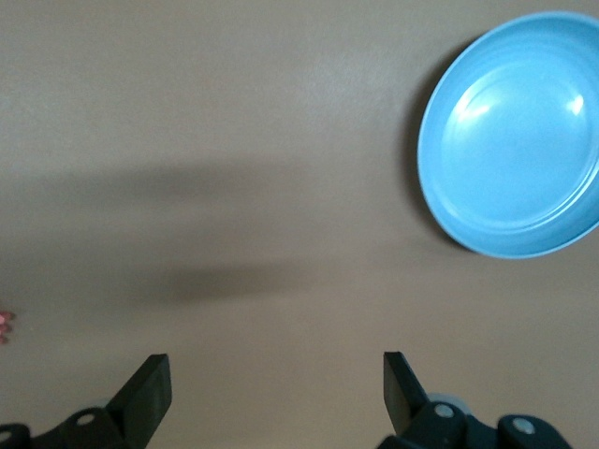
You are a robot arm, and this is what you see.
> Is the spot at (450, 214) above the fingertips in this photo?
yes
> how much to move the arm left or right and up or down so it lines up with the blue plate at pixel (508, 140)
right 19.2 centimeters, up 11.6 centimeters
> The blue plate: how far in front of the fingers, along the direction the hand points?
16.1 centimeters
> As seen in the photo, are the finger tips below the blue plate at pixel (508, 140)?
yes
